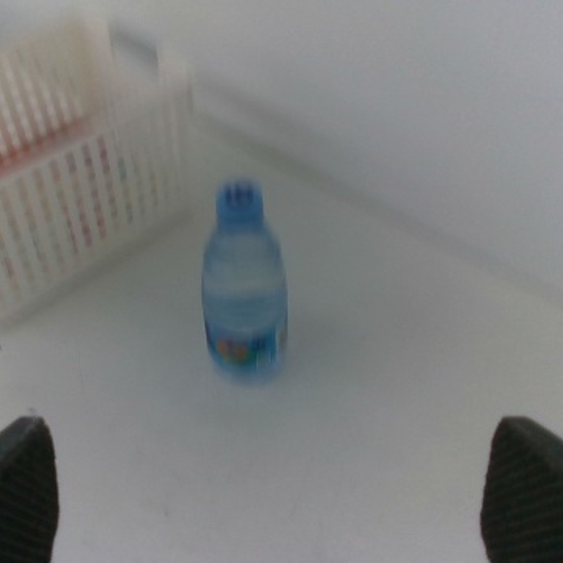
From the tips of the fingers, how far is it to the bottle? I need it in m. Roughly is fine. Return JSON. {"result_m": 0.37}
